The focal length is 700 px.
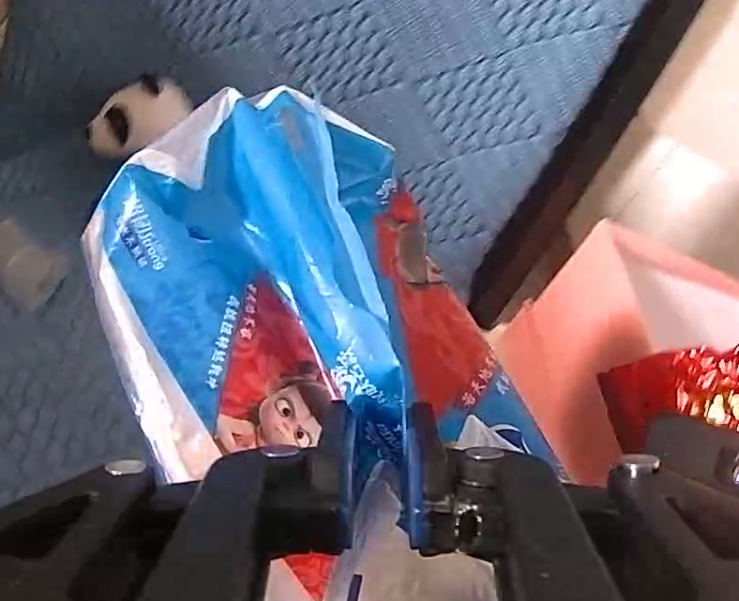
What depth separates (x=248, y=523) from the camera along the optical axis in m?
0.08

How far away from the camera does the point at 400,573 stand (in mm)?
146

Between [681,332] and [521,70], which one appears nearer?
[521,70]

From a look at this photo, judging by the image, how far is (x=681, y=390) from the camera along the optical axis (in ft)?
0.66

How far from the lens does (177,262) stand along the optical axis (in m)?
0.17

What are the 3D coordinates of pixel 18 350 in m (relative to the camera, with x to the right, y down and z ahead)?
(-0.178, 0.027, 0.328)

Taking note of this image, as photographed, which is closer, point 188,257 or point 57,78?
point 188,257

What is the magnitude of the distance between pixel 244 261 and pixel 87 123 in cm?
30.7

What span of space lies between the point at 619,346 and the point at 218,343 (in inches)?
11.24

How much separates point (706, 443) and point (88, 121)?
39.3cm

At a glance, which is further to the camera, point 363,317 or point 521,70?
point 521,70

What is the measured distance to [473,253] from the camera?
48.5cm

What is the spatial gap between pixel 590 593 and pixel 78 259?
1.231 feet

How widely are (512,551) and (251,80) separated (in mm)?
389

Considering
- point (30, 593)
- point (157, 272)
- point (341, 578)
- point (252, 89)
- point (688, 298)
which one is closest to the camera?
point (30, 593)

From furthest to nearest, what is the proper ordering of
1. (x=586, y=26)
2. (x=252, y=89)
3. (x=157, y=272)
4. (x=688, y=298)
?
(x=688, y=298) > (x=252, y=89) > (x=586, y=26) > (x=157, y=272)

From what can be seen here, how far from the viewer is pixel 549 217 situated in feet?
1.53

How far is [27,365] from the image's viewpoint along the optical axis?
12.80 inches

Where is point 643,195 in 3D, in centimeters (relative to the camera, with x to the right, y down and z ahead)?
(46.9, -17.6, 113.8)

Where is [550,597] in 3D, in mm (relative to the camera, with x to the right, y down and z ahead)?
(18, 31, 67)

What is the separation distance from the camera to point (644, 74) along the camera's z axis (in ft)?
1.32

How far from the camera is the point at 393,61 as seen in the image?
0.41 meters

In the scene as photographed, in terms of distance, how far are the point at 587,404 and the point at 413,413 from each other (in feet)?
0.96
